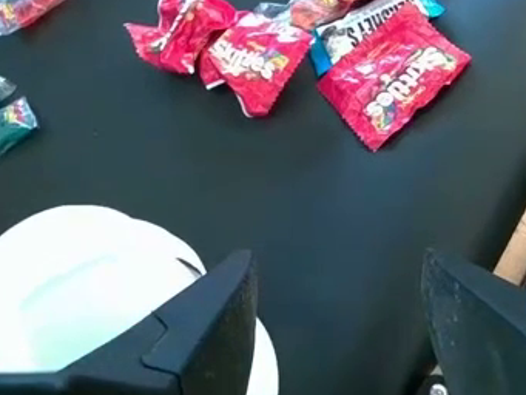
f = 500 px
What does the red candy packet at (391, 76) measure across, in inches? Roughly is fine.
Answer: approx. 3 inches
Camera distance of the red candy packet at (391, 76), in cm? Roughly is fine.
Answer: approx. 32 centimetres
